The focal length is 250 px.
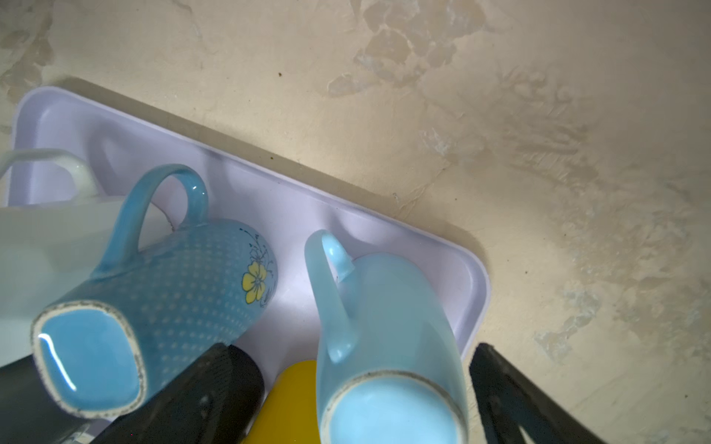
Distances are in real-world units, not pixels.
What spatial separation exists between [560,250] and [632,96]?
10.8cm

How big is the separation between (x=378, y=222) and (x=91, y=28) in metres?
0.26

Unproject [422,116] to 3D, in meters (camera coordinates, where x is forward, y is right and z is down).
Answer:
(0.184, 0.052, -0.071)

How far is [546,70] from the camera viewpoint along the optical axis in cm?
17.4

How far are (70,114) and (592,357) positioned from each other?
0.46m

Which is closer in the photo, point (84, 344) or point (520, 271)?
point (84, 344)

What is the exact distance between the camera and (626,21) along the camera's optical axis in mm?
166

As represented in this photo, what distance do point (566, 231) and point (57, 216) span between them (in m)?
0.33

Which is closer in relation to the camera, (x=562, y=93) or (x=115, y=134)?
(x=562, y=93)

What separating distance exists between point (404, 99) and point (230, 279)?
16.4 centimetres

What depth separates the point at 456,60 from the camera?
0.581 feet

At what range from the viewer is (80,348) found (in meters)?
0.11

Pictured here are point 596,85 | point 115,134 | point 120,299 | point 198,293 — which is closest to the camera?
point 120,299

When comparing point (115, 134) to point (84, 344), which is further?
point (115, 134)

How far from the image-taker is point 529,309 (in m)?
0.20

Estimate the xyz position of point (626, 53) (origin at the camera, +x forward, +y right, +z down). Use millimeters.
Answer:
(169, 186, -105)

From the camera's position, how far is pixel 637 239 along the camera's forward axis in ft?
0.60

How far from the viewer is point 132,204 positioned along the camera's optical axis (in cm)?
12.8

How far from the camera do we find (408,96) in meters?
0.18

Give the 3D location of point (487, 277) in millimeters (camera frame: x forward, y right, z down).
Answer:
(187, 102, 40)

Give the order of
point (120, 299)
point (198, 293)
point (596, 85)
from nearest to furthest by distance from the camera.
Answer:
point (120, 299) → point (198, 293) → point (596, 85)

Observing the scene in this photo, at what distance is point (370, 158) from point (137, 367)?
0.17 m

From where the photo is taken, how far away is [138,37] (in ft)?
0.63
